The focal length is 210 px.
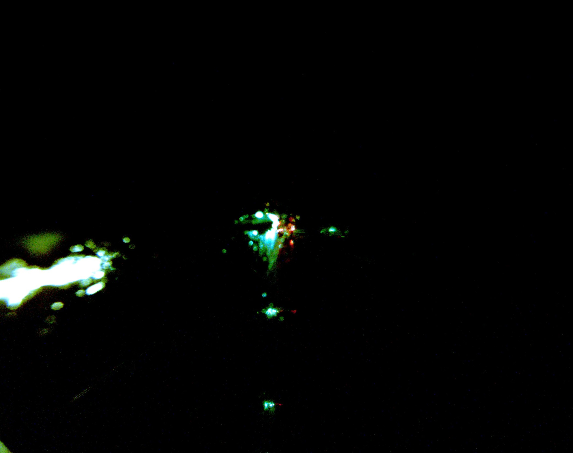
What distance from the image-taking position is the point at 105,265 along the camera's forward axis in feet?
11.1

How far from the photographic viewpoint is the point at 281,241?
80.2 ft

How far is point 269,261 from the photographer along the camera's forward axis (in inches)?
381

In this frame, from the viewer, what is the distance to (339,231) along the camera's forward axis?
25816mm

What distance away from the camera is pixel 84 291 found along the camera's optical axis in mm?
2976

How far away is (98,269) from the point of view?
332cm

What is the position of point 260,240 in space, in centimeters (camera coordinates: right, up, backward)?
(-750, -369, -5268)

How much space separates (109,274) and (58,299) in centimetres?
62

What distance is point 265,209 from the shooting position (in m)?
53.1

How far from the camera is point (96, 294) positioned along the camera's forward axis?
3017mm

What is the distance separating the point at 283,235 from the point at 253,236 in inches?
1162

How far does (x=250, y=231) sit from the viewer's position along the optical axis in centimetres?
5254

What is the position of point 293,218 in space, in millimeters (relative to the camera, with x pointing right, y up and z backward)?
(832, 1606, -53349)

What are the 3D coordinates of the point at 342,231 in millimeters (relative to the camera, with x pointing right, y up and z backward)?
(6229, -789, -25927)
